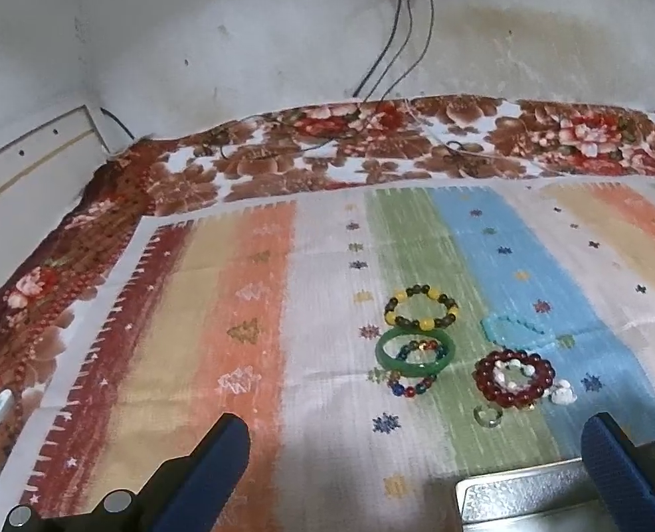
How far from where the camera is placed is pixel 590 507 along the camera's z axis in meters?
0.195

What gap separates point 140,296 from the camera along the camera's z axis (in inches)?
20.81

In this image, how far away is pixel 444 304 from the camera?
0.426 metres

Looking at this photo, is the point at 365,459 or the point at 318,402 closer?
the point at 365,459

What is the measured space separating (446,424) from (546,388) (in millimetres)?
98

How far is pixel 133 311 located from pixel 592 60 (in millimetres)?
1236

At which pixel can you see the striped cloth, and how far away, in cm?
(249,332), 42.9 cm

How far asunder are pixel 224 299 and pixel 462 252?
30.5cm

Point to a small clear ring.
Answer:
[488,415]

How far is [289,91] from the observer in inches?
40.85

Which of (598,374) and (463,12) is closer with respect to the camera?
(598,374)

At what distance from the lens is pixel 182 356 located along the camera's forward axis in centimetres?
41.1

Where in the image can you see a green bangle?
[413,352]

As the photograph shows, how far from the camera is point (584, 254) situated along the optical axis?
46.5cm

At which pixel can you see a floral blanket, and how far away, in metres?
(475, 139), 0.865 metres

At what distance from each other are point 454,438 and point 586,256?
33.5 centimetres

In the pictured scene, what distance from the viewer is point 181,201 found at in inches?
30.78

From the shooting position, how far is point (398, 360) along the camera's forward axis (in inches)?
14.36

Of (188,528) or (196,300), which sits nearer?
(188,528)

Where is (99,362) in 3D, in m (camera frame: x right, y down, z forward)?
(-0.275, 0.102, 0.419)

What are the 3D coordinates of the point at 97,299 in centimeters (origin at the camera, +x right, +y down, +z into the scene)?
(-34.8, 3.9, 54.0)
